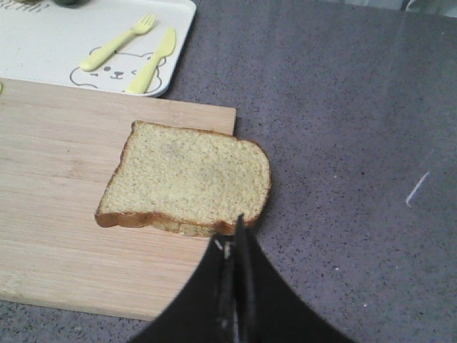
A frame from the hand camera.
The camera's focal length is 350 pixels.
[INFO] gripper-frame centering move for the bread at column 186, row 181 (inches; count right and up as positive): (-1.6, -2.2)
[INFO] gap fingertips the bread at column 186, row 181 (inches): 8.0
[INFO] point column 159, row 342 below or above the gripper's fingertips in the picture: below
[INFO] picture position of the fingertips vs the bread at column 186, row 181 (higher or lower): lower
